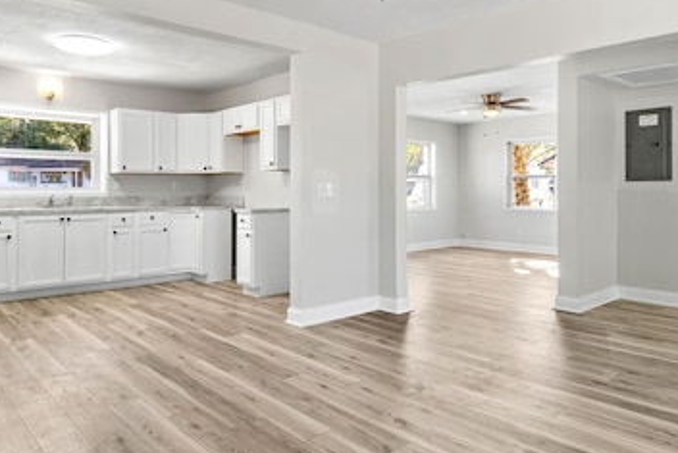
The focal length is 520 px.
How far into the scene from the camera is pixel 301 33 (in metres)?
4.33

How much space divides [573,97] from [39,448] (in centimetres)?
515

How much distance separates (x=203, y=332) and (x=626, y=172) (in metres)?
4.77

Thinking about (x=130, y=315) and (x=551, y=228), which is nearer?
(x=130, y=315)

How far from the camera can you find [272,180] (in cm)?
663

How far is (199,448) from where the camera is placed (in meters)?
2.39

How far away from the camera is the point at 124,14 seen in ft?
10.5

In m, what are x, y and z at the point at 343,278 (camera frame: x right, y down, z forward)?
(0.03, 0.48, 4.88)

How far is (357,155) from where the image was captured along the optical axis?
4927 millimetres

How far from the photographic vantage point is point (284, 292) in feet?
19.7

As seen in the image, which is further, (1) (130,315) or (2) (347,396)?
(1) (130,315)

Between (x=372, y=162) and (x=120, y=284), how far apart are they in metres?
3.44

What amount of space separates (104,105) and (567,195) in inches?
220

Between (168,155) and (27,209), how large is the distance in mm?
1846

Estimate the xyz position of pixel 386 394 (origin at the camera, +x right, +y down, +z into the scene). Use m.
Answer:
(0.26, 0.97, 3.09)

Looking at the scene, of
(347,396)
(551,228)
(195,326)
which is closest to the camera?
(347,396)

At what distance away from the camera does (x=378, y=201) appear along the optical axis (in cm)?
512

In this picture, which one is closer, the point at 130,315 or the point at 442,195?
the point at 130,315

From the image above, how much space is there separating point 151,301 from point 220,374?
2.45 metres

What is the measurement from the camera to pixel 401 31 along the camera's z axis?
4.60 metres

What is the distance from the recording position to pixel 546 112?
31.5 ft

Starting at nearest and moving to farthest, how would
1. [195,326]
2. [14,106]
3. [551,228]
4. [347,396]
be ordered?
[347,396]
[195,326]
[14,106]
[551,228]

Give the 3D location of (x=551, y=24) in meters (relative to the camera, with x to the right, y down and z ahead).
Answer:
(1.53, -1.48, 3.80)
